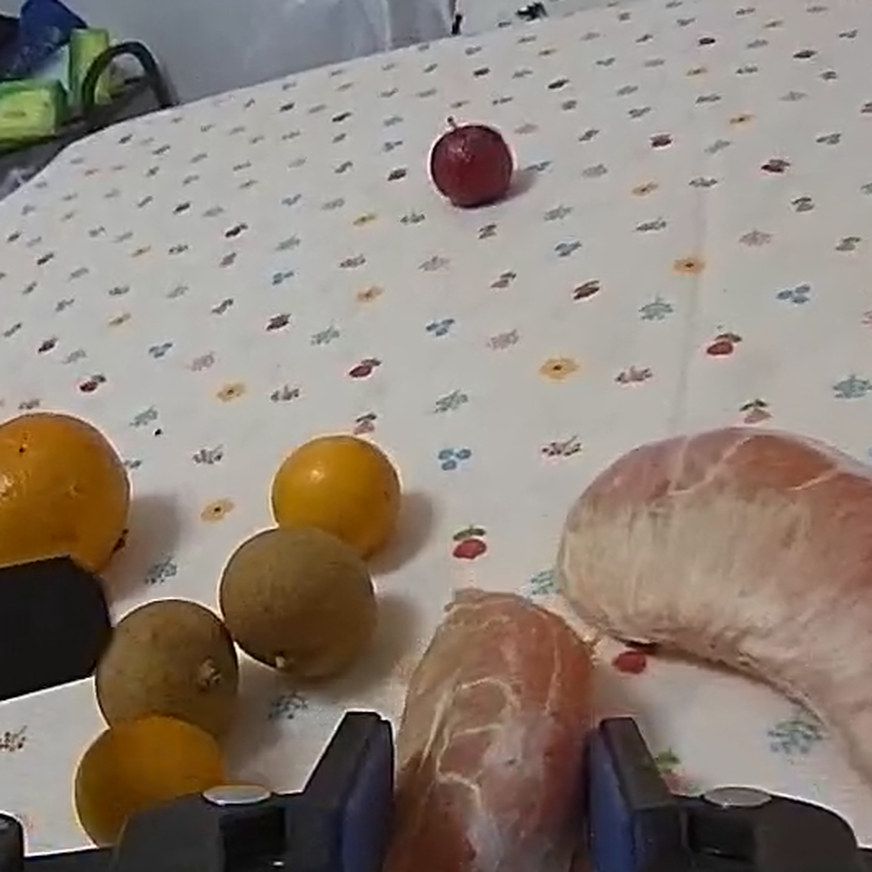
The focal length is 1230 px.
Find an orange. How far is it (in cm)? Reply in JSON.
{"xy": [40, 489], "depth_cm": 23.6}
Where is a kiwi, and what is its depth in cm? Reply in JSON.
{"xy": [294, 593], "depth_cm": 20.2}
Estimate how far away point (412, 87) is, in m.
0.46
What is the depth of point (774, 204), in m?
0.30
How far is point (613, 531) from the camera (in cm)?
20.0
